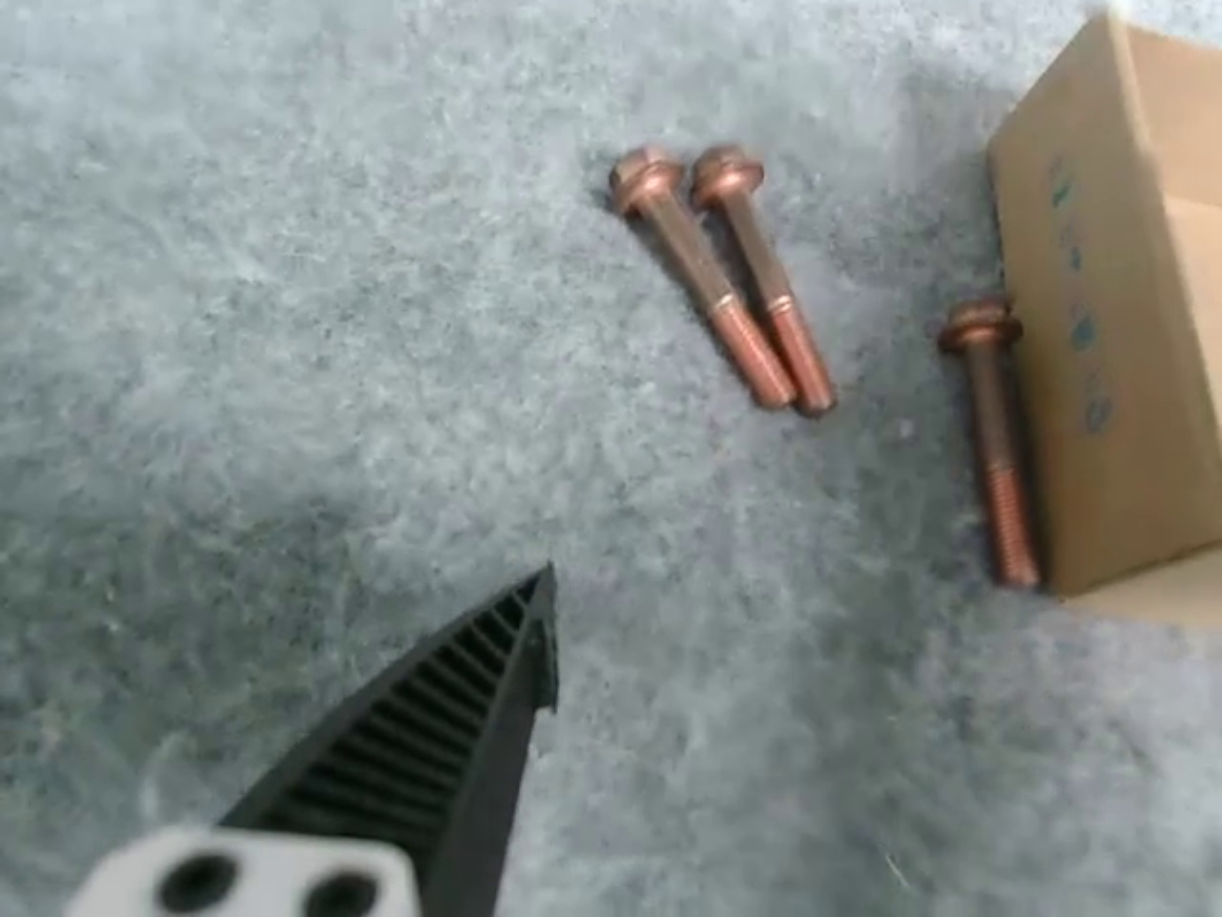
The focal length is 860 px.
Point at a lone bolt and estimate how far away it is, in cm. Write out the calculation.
Position in the image: (997, 436)
Opposite edges: (976, 302), (1000, 580)
Size in pixels = √((1000 - 976)² + (580 - 302)²) = 279 px
Real size ≈ 7.4 cm
Distance = focal length · real size / size in pixels = 860 · 7.4 / 279 = 22.8 cm
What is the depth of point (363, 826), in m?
0.083
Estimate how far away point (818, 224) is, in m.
0.249
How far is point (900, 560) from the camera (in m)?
0.207
